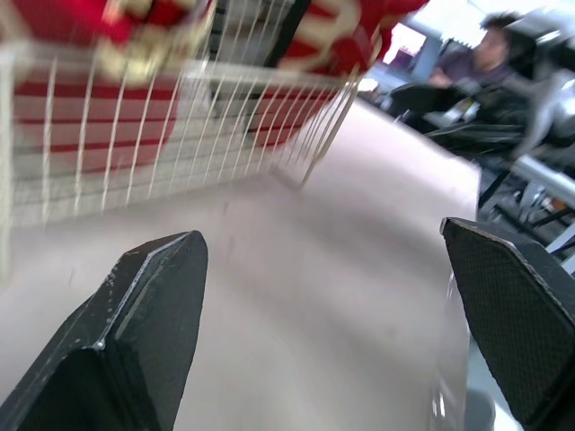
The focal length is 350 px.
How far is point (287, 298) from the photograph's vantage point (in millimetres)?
217

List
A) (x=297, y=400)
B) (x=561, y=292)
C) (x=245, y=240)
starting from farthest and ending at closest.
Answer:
1. (x=245, y=240)
2. (x=297, y=400)
3. (x=561, y=292)

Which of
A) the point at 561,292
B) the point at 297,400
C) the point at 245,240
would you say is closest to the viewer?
the point at 561,292

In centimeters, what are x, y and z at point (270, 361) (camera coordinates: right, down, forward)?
(-1.0, 7.4, 17.5)

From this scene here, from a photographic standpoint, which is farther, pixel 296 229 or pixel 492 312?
pixel 296 229

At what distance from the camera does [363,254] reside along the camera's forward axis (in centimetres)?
29.0

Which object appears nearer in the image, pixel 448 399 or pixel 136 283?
pixel 136 283

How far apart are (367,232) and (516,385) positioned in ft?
0.839

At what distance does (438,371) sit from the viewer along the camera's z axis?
21.5cm

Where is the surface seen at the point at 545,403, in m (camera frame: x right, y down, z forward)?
(0.044, 0.033, 0.060)

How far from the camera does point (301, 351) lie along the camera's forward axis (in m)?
0.187

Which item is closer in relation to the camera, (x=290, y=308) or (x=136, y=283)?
(x=136, y=283)

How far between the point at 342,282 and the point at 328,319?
0.041m

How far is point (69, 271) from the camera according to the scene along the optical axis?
0.556ft

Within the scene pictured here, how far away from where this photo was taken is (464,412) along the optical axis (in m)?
0.192

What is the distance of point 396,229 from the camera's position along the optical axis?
0.346m

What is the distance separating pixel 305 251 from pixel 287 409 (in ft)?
0.401

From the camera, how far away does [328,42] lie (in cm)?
25.0

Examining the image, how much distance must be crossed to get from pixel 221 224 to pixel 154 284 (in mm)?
185

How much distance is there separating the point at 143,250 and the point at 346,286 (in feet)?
0.631

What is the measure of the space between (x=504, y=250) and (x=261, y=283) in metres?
0.163

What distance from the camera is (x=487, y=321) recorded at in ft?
0.253

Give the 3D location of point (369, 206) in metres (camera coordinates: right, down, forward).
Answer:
(0.081, -0.007, 0.365)
